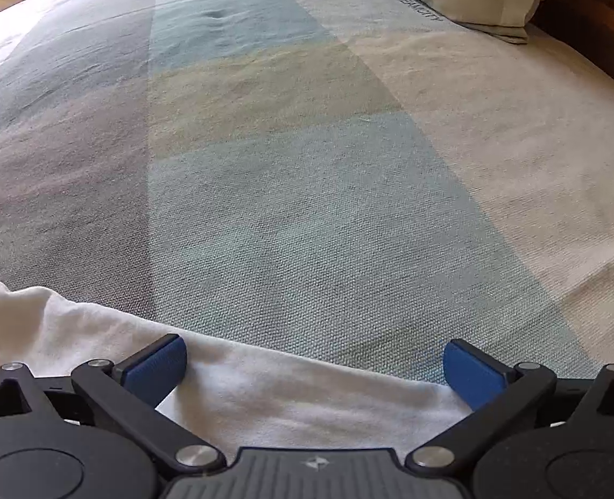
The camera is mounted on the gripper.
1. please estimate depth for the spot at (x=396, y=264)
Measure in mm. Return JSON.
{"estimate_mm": 177}
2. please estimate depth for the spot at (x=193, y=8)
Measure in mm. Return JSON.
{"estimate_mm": 418}
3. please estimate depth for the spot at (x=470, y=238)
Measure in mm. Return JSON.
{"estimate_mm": 185}
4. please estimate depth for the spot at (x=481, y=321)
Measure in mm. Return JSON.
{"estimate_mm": 157}
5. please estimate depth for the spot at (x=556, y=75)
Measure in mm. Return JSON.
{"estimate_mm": 304}
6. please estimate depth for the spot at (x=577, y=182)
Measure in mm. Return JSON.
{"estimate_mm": 209}
